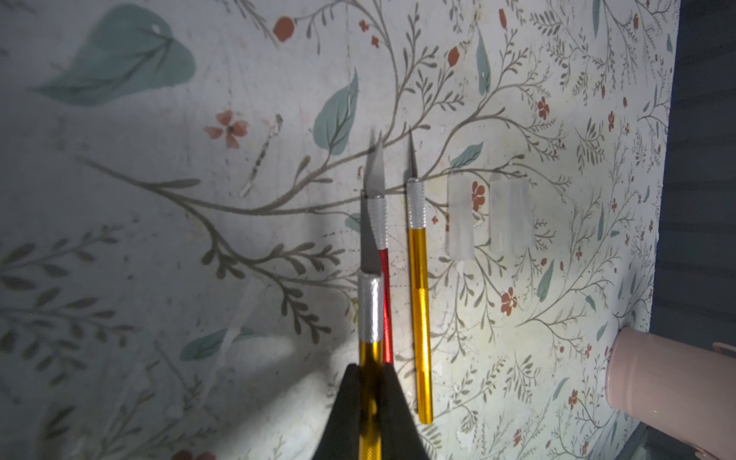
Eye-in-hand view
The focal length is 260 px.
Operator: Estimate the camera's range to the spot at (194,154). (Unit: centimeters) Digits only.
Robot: 7.4
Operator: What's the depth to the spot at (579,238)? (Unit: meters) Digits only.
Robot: 0.222
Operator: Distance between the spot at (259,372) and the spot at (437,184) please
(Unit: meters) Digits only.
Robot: 0.105
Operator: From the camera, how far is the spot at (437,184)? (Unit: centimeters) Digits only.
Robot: 12.7
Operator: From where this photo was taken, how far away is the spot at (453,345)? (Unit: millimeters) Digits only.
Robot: 142
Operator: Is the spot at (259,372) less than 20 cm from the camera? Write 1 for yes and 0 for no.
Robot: 1
